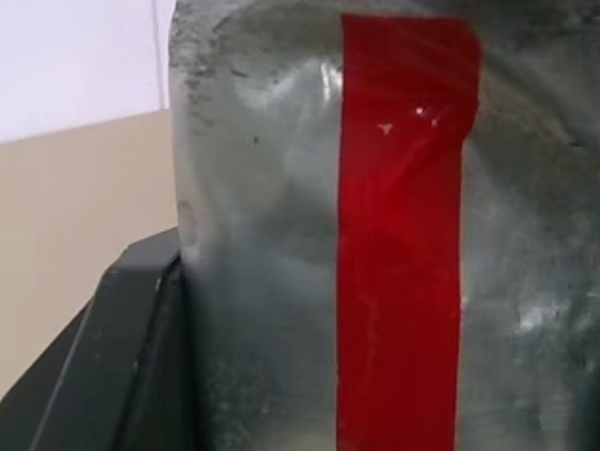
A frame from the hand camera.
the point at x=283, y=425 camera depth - 78 millimetres.
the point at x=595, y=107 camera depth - 67 millimetres.
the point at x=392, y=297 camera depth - 70 millimetres.
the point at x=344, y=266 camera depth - 70 millimetres.
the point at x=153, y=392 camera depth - 69 millimetres.
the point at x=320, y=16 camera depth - 66 millimetres.
